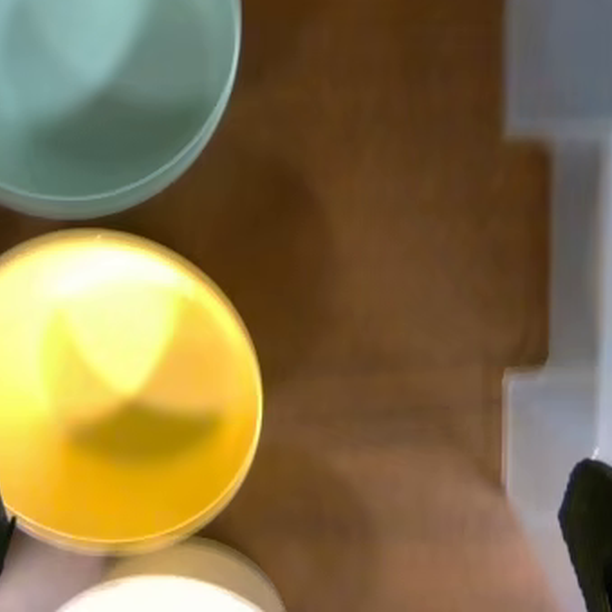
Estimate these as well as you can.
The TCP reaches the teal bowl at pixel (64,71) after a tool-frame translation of 9 cm left, 5 cm up and 18 cm forward.
